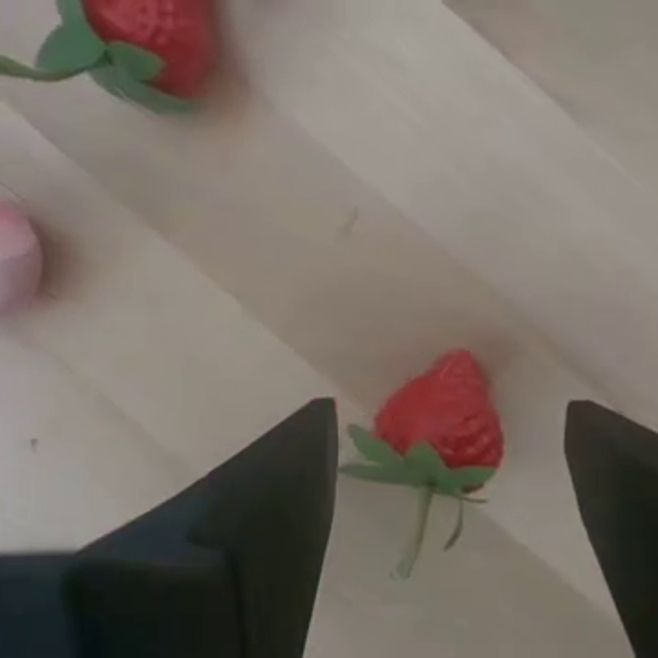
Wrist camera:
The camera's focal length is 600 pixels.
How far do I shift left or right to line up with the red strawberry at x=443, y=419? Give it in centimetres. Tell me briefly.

0.3 cm left, more or less.

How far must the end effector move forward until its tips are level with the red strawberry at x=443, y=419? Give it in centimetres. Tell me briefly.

2.5 cm more.

